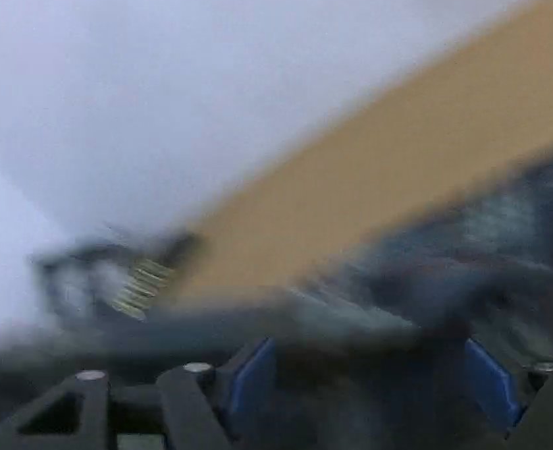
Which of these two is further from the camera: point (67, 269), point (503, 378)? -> Point (67, 269) sits farther back.
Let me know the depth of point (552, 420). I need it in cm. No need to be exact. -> Close to 7cm.
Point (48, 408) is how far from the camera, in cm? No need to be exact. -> I'd estimate 8cm.
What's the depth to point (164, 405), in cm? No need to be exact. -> 9cm, roughly.
